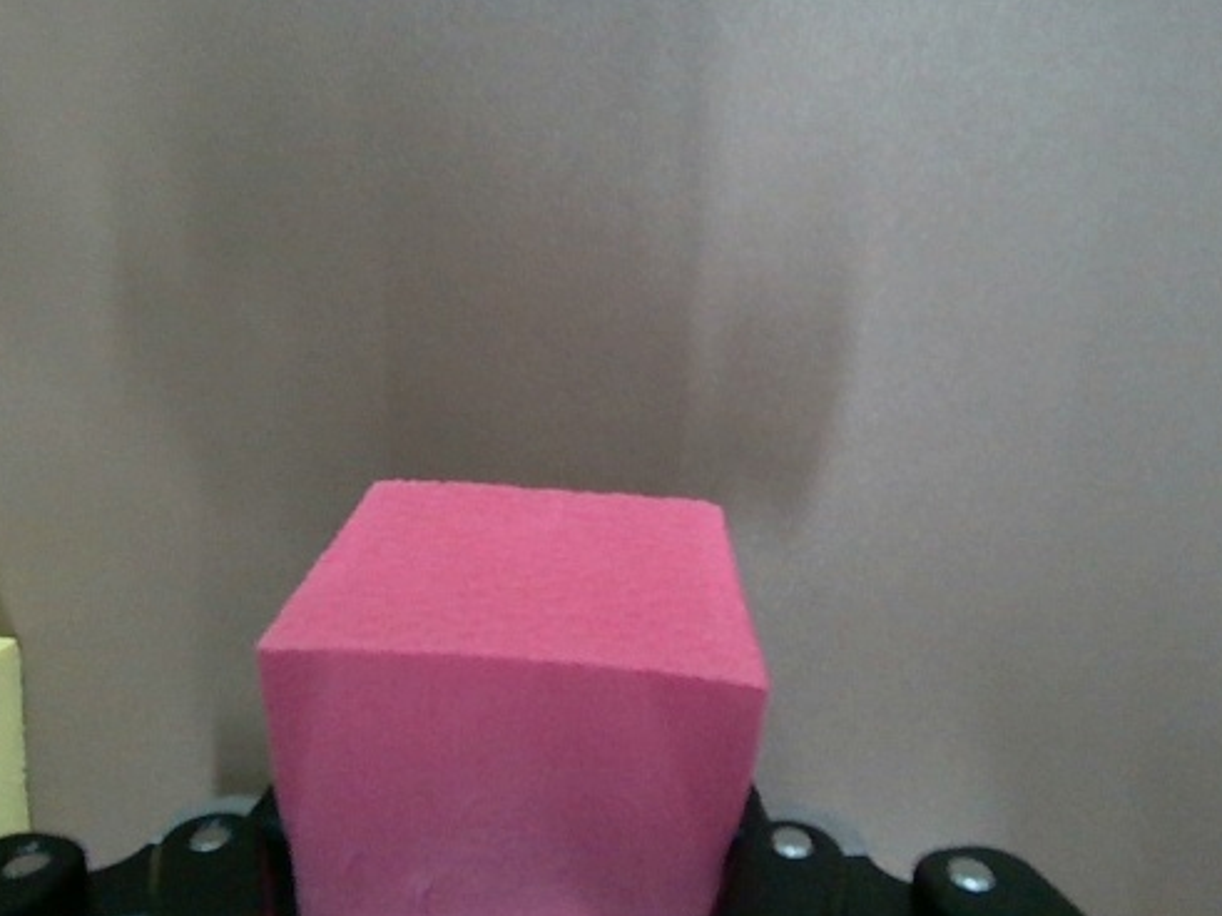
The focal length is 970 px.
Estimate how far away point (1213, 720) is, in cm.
19.6
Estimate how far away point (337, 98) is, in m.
0.188
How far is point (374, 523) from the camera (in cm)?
14.6
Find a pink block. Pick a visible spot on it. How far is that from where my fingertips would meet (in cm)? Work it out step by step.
Where the fingertips would meet: pixel (527, 786), depth ≈ 16.4 cm
Pink block: pixel (516, 678), depth ≈ 10.8 cm
Ahead = object depth − fingertip depth = 10.8 − 16.4 = -5.6 cm
Right of the fingertips ≈ 0.2 cm
Down from the fingertips ≈ -3.3 cm
Total distance = √(ahead² + right² + down²) = √((-5.6)² + 0.2² + (-3.3)²) = 6.5 cm
